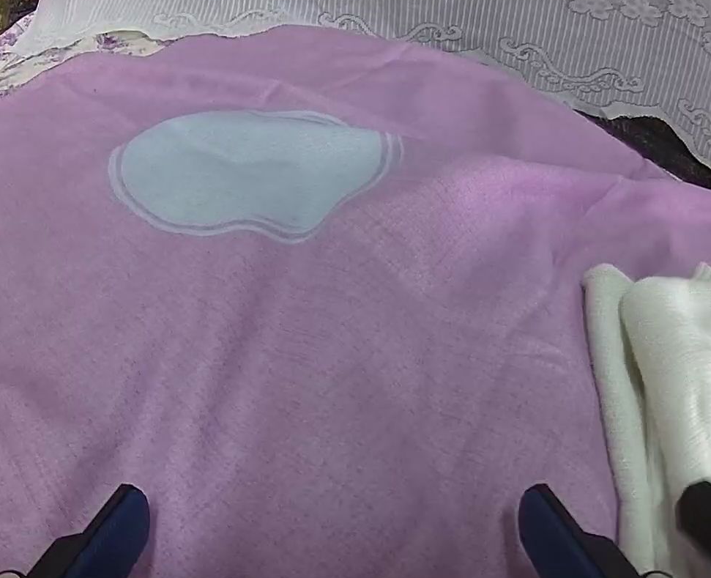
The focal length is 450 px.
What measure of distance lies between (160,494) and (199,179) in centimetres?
16.3

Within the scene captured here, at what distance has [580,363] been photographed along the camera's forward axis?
0.540 ft

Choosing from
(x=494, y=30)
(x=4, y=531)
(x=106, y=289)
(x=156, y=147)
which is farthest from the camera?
(x=494, y=30)

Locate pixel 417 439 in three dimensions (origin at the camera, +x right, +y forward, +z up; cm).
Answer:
(2.0, 13.6, -4.7)

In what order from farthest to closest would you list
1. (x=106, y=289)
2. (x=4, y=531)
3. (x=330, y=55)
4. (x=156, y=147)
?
1. (x=330, y=55)
2. (x=156, y=147)
3. (x=106, y=289)
4. (x=4, y=531)

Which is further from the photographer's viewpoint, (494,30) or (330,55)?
(494,30)

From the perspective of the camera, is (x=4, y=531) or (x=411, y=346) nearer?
(x=4, y=531)

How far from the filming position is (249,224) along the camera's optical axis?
0.665 feet

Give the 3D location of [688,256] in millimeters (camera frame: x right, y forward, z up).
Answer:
(260, 282, 38)

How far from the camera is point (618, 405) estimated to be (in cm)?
15.3

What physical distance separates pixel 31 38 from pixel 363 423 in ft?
2.440

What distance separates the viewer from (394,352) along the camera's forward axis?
162mm

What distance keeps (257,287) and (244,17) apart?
489 mm

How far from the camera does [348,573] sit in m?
0.102

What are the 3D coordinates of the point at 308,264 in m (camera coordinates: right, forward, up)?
(-0.019, 0.189, 0.011)

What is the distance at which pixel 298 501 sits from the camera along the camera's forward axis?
116 millimetres

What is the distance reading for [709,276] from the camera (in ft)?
0.659

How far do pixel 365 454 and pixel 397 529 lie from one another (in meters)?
0.025

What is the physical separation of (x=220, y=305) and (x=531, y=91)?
38.9 cm

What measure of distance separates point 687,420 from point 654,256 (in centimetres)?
17.8

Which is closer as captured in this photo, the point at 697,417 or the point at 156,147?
the point at 697,417

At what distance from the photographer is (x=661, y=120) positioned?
0.438 metres

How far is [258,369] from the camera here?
147mm
